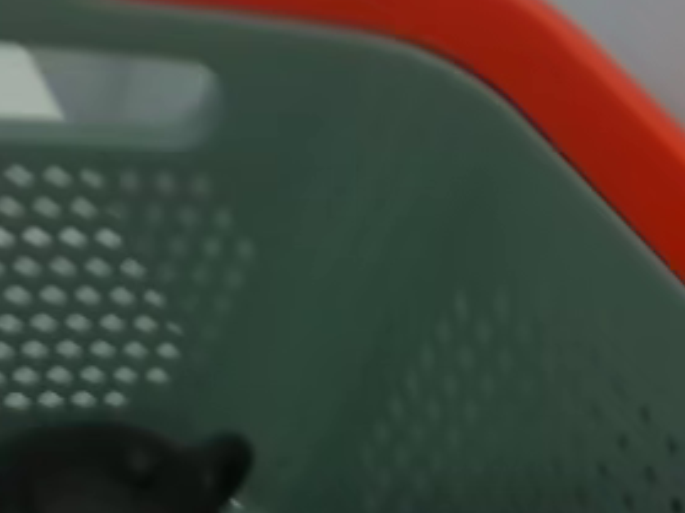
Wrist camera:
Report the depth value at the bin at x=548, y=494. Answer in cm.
Roughly 37.5 centimeters from the viewpoint.
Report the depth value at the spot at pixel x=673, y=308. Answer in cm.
Roughly 34.2 centimeters from the viewpoint.
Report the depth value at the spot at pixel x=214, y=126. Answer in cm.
Roughly 37.3 centimeters from the viewpoint.
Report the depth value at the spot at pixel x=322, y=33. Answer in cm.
Roughly 36.6 centimeters from the viewpoint.
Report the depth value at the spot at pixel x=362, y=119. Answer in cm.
Roughly 38.5 centimeters from the viewpoint.
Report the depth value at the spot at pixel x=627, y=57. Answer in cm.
Roughly 40.1 centimeters from the viewpoint.
